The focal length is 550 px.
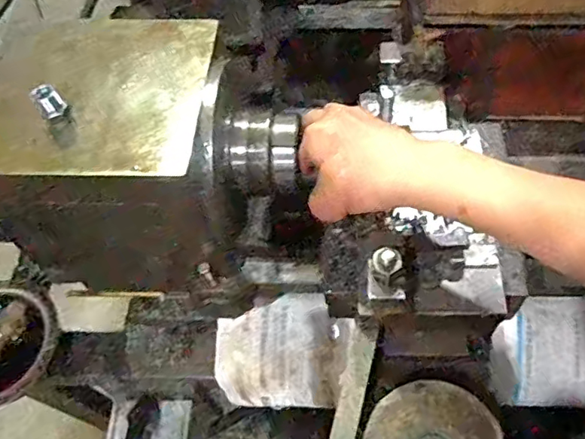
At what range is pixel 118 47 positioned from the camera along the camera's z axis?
0.44 meters

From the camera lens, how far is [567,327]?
0.55m

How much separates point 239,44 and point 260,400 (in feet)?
1.33

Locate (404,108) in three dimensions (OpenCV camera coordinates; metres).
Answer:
(0.118, -0.117, 0.561)

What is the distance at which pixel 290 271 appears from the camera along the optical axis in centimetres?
52.8

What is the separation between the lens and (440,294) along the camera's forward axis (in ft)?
1.39

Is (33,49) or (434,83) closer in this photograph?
(33,49)

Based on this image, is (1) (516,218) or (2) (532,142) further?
(2) (532,142)

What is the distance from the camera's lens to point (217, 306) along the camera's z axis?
51.9 centimetres

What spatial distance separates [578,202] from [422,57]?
0.32 meters

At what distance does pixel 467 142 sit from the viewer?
48.5 cm

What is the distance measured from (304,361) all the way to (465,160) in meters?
0.34

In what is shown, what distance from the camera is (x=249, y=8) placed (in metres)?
0.63

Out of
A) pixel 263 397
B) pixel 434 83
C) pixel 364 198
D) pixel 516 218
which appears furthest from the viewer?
pixel 263 397

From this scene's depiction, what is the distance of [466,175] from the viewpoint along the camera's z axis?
13.54 inches

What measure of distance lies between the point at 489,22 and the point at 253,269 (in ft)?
1.24

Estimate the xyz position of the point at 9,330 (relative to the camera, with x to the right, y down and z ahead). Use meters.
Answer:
(-0.293, 0.114, 0.616)

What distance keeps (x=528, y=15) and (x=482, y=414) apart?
1.406 ft

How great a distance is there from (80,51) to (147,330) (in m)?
0.32

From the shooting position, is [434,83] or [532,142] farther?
[532,142]

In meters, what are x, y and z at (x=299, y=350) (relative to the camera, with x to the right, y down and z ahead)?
(0.009, 0.140, 0.604)

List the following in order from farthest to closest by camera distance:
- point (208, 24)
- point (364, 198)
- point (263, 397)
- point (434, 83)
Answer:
point (263, 397) > point (434, 83) > point (208, 24) > point (364, 198)

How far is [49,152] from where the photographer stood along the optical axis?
39.4 cm
